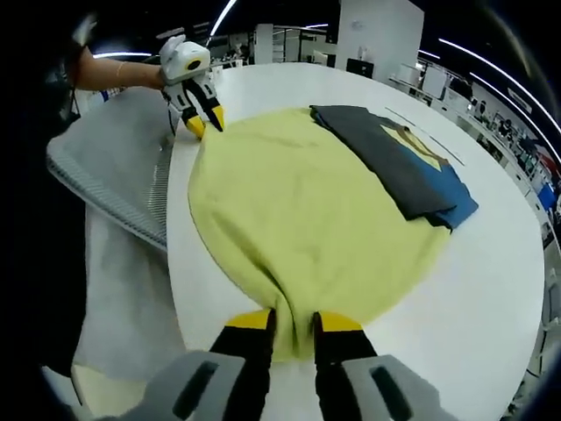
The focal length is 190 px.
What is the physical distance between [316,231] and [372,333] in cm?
9.5

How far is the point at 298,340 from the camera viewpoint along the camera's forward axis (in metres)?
0.101

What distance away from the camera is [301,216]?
0.166 meters

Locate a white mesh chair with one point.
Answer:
(113, 184)

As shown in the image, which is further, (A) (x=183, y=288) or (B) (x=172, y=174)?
(B) (x=172, y=174)

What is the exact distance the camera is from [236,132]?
10.54 inches

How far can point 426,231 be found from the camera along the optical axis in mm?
159

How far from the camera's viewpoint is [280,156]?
222mm

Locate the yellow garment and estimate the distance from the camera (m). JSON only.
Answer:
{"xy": [298, 210], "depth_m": 0.170}

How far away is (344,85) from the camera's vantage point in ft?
1.886

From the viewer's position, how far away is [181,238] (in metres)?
0.150

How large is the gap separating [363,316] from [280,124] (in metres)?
0.296

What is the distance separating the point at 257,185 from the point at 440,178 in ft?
0.902

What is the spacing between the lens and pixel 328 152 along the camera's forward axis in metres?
0.232

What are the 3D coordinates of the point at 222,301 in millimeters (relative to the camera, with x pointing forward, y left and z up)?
(120, 49, -56)

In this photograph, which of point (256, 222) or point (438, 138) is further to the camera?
point (438, 138)

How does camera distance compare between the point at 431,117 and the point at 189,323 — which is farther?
the point at 431,117

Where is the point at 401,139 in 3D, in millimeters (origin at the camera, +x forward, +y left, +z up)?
(280, -211, 161)

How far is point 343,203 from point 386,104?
531 mm
